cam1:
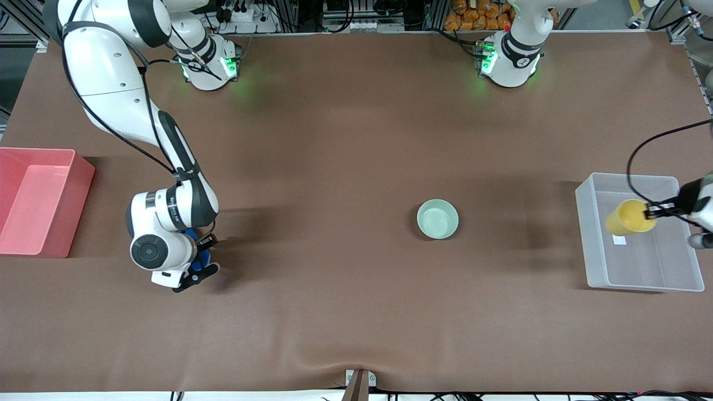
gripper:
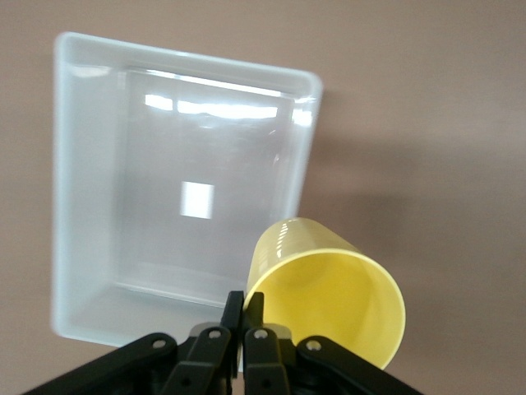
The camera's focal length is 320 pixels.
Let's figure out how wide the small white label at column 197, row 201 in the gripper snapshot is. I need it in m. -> My estimate is 0.041 meters.
